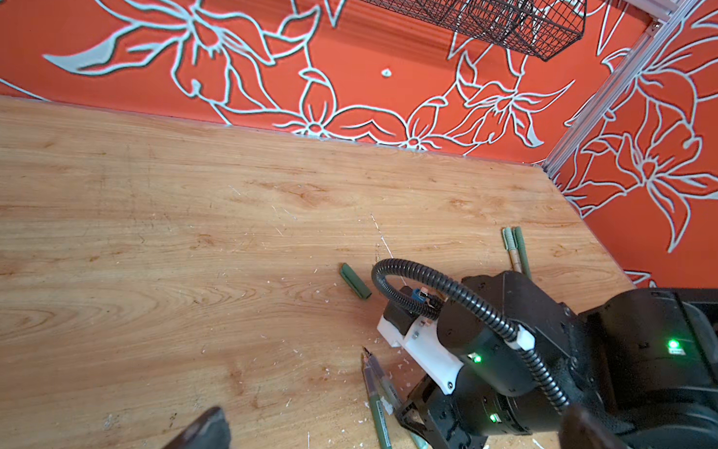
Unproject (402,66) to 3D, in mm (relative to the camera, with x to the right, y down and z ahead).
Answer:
(86, -280, 629)

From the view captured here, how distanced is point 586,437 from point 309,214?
1.564ft

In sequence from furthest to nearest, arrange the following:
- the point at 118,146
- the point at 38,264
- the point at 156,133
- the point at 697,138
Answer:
the point at 697,138
the point at 156,133
the point at 118,146
the point at 38,264

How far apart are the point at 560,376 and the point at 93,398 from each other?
381 mm

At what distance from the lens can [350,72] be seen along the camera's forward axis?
616 millimetres

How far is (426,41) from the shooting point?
607mm

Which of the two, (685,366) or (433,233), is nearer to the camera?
(685,366)

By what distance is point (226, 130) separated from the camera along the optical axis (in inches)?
23.80

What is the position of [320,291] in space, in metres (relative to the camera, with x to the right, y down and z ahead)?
(-0.048, 0.084, 0.441)

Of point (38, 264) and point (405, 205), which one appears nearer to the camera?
point (38, 264)

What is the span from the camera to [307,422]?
335 mm

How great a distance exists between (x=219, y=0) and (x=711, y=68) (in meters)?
0.907

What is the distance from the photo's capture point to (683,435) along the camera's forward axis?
148 millimetres

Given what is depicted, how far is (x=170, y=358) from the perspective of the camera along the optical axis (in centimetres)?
34.5

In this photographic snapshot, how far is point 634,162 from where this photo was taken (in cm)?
73.0

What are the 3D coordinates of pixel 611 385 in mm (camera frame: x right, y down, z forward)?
(144, 86, 171)

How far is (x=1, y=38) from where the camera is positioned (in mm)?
485

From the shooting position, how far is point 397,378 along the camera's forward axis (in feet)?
1.272

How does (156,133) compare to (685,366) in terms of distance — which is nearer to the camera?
(685,366)

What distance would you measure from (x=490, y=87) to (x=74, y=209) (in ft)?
2.415

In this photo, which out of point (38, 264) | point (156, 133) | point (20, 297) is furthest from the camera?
point (156, 133)

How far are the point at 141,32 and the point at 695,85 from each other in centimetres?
101.2

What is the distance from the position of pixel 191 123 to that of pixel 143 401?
425 mm
